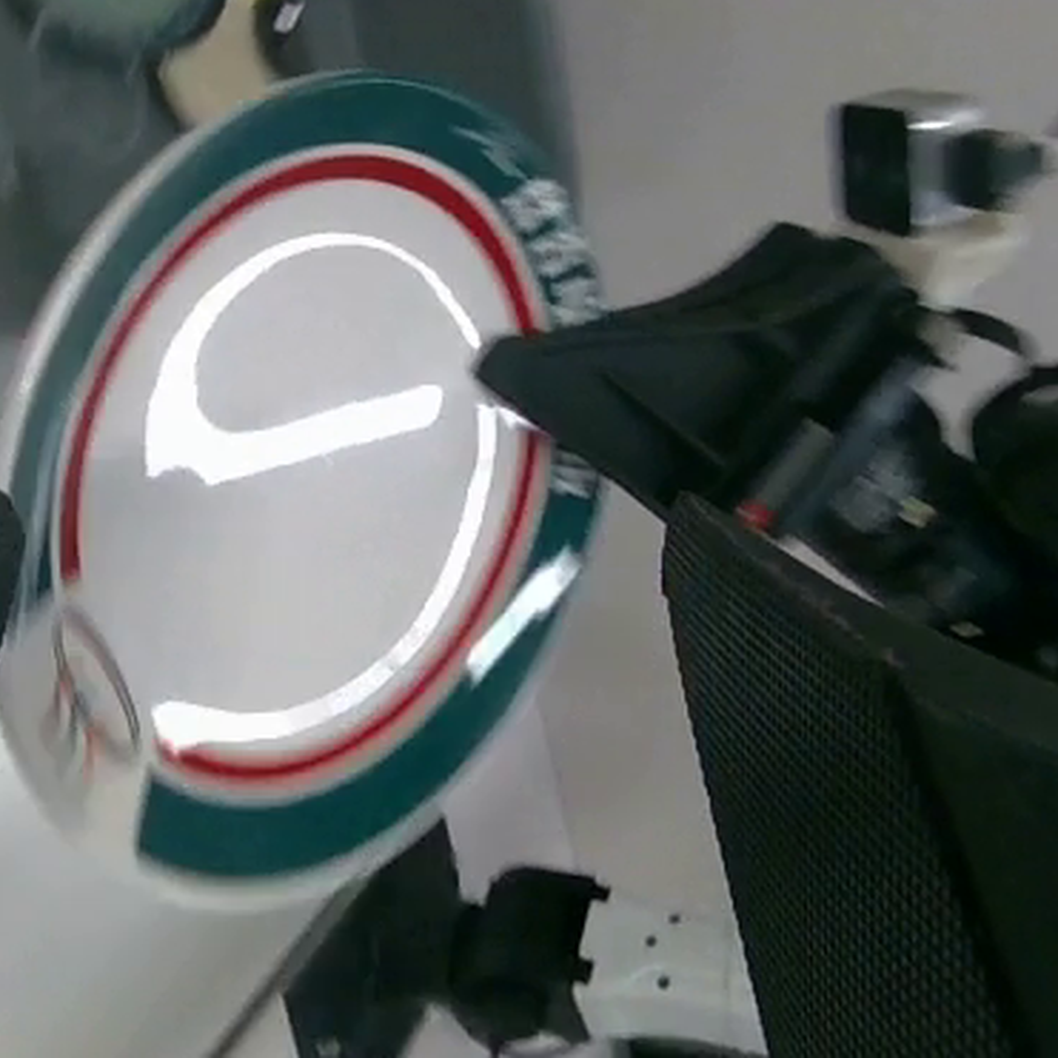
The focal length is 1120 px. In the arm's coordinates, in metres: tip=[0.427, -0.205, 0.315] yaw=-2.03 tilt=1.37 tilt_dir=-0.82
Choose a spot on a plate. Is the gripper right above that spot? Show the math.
Plate: pixel (306, 551)
Spot straight below the gripper: left of the image
Error right in the image ≈ 0.115 m
Error up in the image ≈ 0.012 m
Image right, in the arm's axes = (cos(yaw), sin(yaw)) = (cos(-2.03), sin(-2.03)) = (-0.443, -0.896)
Image up, in the arm's axes = (-sin(yaw), cos(yaw)) = (0.896, -0.443)
Move = error right × image right + error up × image up = 0.115 × (-0.443, -0.896) + 0.012 × (0.896, -0.443) = (-0.040, -0.108) m
Target = tip + move = (0.427, -0.205) + (-0.040, -0.108) = (0.387, -0.313) m
Distance to move = √((-0.040)² + (-0.108)²) = 0.115 m
Lined up (within 0.02 m)? 0.115 ≥ 0.02, so no
